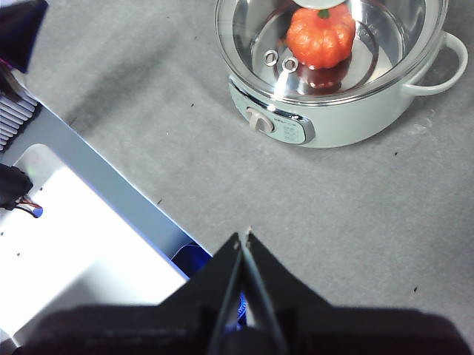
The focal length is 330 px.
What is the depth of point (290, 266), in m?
0.420
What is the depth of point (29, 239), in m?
0.506
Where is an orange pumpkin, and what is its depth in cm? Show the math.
Location: (320, 38)
Endpoints: (285, 41), (355, 34)
Apparent span = √((355 - 285)² + (41 - 34)²) = 70 px
Actual span ≈ 8.2 cm
Depth = focal length · actual span / apparent span = 330 · 8.2 / 70 = 38.7 cm
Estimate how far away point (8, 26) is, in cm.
35.1
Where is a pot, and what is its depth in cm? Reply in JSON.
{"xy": [333, 111], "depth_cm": 33.8}
